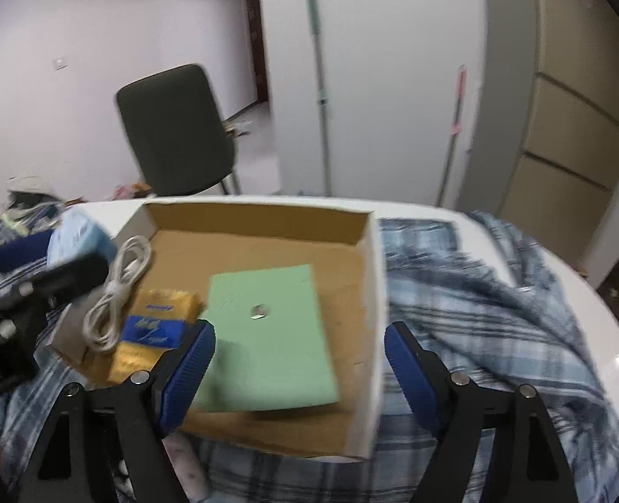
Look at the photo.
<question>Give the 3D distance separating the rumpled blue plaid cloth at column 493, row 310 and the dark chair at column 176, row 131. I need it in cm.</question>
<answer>Roughly 101.3 cm in a straight line.</answer>
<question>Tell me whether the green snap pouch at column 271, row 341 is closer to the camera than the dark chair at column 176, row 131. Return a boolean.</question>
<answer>true</answer>
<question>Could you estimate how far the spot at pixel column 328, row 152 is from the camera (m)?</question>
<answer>Somewhere near 1.241 m.</answer>
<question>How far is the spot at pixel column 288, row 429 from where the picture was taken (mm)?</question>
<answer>138 mm from the camera.</answer>
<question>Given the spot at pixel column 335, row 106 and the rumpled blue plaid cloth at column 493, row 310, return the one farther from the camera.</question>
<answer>That's the spot at pixel column 335, row 106.</answer>
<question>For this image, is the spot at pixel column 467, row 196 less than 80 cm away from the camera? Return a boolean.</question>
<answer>false</answer>
